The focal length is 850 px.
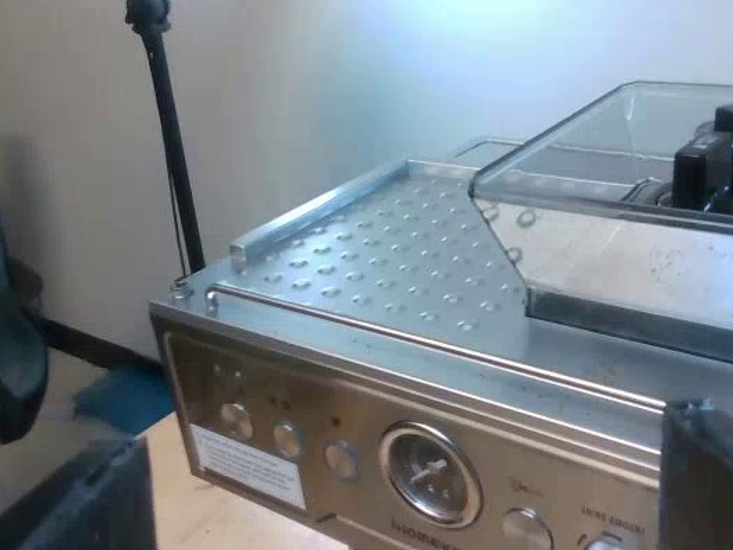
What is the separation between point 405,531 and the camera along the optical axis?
0.342 metres

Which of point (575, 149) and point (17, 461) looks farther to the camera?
point (17, 461)

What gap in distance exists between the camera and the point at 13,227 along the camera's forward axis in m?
2.525

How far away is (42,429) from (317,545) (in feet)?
6.324

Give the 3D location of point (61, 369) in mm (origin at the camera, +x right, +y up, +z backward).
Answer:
(-951, -297, -2700)

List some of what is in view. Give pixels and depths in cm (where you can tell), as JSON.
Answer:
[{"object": "espresso machine", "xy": [352, 457], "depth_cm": 34.4}, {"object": "bean hopper", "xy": [658, 233], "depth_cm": 29.0}, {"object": "light stand", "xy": [170, 137]}, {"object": "dimpled top plate", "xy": [394, 248], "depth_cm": 42.8}]

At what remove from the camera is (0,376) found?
1455mm

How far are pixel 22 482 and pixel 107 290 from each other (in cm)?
53.2

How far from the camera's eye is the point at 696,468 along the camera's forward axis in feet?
0.313

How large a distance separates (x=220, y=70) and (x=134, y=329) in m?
0.919

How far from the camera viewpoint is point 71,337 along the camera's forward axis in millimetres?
2673

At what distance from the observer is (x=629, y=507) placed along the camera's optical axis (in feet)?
0.880

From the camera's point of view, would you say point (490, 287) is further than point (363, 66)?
No

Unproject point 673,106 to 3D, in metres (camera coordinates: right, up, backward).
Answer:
(0.157, 0.086, -0.434)

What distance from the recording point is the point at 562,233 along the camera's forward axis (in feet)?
1.028

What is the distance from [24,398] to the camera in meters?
1.541

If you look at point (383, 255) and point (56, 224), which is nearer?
point (383, 255)

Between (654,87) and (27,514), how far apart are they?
420mm
